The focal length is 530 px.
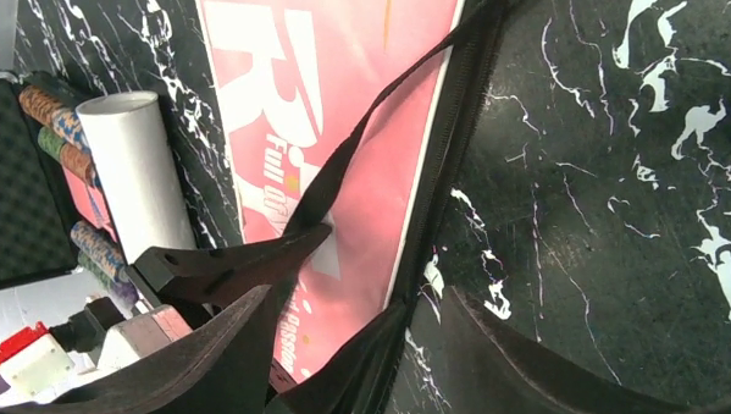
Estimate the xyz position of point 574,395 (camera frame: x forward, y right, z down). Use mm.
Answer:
(72, 29, 26)

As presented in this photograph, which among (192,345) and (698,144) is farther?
(698,144)

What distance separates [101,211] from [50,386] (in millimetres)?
507

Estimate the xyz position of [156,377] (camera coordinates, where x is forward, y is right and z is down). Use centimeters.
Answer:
(8.0, -3.2, 2.6)

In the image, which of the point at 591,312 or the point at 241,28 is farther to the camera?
the point at 241,28

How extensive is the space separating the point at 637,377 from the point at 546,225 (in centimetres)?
7.9

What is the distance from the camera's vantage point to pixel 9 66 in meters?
0.763

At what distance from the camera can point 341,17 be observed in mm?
259

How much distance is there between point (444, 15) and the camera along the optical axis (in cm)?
21.8

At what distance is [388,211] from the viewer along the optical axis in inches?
11.25

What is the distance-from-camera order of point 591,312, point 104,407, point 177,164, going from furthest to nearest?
point 177,164 → point 591,312 → point 104,407

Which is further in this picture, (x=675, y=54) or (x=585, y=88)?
(x=585, y=88)

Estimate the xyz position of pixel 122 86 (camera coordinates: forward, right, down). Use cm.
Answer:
(51.2, -23.5, -11.7)

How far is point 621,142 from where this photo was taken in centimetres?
19.8

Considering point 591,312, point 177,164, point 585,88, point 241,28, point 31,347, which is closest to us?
point 31,347

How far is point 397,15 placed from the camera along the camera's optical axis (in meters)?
0.235

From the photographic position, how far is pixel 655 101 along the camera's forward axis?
0.606 feet

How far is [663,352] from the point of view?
21.8 centimetres

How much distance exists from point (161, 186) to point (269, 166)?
0.175 metres

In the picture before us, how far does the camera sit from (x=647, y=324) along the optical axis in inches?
8.58

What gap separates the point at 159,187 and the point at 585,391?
0.453 m

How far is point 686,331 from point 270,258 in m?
0.206

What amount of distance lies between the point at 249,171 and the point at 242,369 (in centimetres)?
27.1
